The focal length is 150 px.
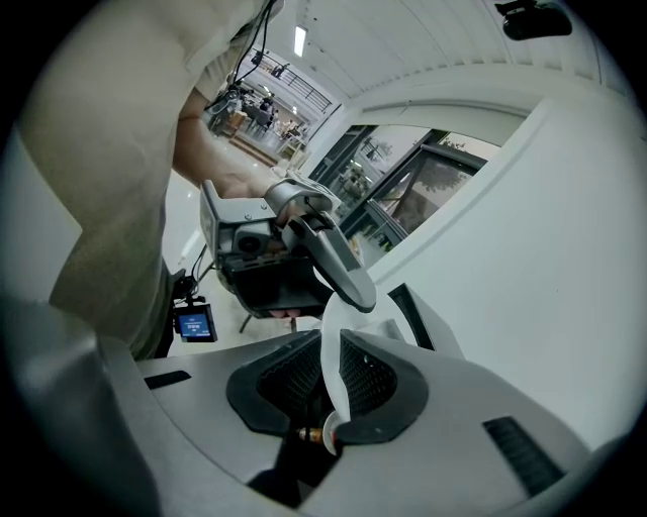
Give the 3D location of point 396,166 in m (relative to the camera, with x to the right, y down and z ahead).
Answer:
(0.628, -0.892, 1.278)

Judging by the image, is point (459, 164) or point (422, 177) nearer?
point (459, 164)

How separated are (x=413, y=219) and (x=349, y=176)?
56.16 inches

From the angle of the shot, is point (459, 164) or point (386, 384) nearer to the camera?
point (386, 384)

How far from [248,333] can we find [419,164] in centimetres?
199.0

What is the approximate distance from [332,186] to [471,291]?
2452 mm

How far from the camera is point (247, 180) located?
14.3 cm

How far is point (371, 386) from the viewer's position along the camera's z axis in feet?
0.224

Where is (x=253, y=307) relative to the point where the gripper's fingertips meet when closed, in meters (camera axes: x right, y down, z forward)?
(-0.062, -0.010, 0.017)

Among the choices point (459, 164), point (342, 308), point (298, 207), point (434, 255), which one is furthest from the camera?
point (459, 164)

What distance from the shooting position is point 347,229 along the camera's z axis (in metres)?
1.663

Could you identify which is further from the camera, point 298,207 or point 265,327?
point 265,327

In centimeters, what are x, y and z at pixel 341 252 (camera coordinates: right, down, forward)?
(0.8, -0.5, 12.2)

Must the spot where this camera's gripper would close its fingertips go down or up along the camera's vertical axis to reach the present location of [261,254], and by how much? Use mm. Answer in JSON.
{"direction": "up", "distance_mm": 56}

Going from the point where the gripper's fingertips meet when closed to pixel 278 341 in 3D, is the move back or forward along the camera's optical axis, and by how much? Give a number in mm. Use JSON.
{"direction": "back", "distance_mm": 25}

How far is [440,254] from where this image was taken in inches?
22.39

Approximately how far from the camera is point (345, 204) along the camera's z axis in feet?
6.209

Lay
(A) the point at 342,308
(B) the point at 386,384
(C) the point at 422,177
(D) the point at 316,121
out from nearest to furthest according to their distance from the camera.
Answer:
(B) the point at 386,384, (A) the point at 342,308, (C) the point at 422,177, (D) the point at 316,121

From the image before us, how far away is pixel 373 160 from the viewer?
1.730 metres

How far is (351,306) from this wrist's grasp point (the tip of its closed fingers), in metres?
0.031

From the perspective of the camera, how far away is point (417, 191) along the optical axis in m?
1.122

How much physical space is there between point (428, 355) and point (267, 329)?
48.18 inches

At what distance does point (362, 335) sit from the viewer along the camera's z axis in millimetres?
95

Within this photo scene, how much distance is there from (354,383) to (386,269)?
27.40 inches

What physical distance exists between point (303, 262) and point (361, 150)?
102.59 inches

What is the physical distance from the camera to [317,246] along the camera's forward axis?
0.404 feet

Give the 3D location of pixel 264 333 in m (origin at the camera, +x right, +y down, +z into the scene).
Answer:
(-0.494, 0.555, 1.011)
